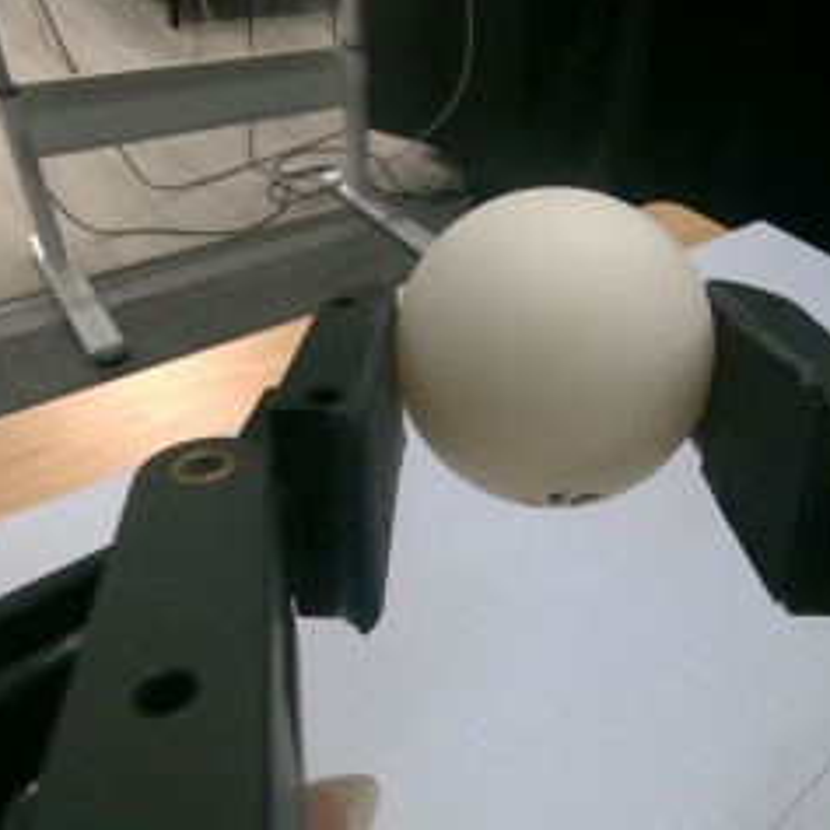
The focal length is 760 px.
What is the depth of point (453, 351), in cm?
10.1
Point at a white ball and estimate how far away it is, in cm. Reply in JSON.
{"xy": [555, 344], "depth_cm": 9.9}
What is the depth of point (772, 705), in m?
0.31
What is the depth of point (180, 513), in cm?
6.9
